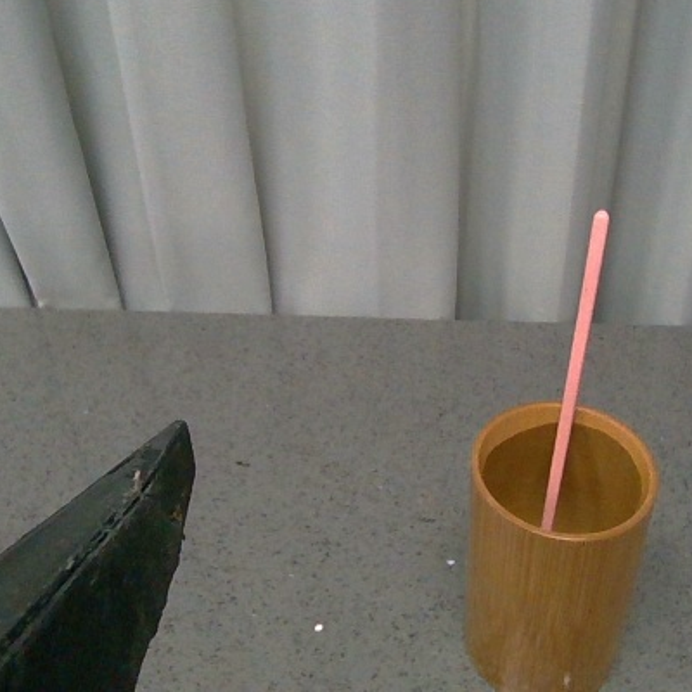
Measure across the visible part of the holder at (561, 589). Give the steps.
Real size ≈ 7.3 cm
Edge pixels: (472, 545), (643, 551)
Size in pixels = √((643 - 472)² + (551 - 545)²) = 171 px
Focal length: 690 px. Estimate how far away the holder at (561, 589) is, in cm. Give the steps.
Distance = focal length · real size / size in pixels = 690 · 7.3 / 171 = 29.5 cm
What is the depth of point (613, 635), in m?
0.32
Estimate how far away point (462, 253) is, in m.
0.64
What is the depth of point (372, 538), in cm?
42.3
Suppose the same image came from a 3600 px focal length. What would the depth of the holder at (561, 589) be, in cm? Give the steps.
Distance = focal length · real size / size in pixels = 3600 · 7.3 / 171 = 153.7 cm
